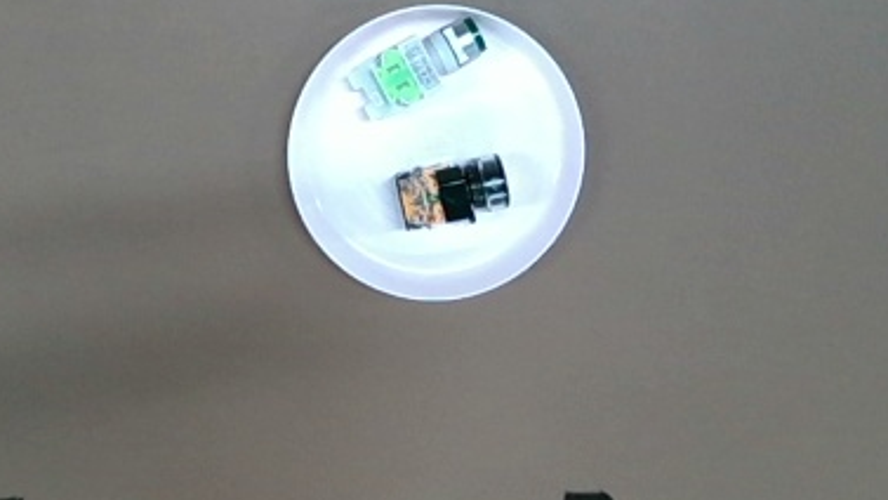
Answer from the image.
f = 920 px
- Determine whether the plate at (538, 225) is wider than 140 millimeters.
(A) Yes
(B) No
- A
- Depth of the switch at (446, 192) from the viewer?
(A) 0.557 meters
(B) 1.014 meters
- A
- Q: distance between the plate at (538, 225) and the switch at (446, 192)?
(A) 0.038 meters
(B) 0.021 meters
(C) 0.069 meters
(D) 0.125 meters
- C
